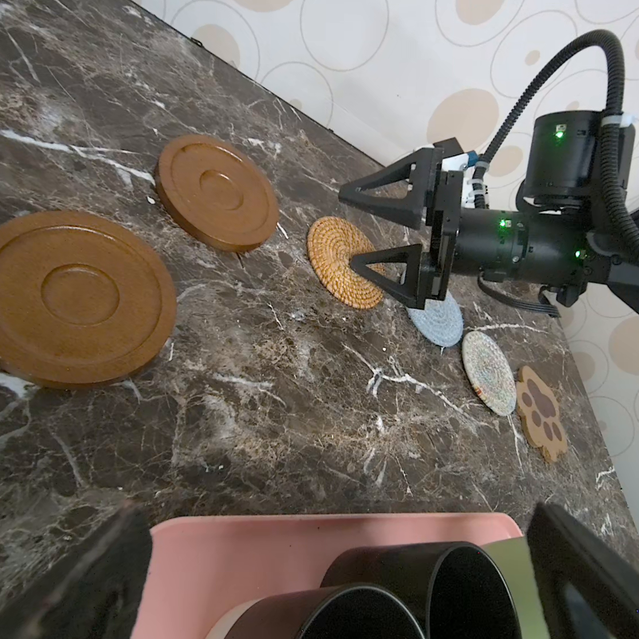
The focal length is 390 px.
Tell me if the coasters located at (x=67, y=298) is further right than the fingers. Answer yes or no.
Answer:
No
how far till the fingertips are even with the coasters located at (x=67, y=298)
Answer:
15.4 centimeters
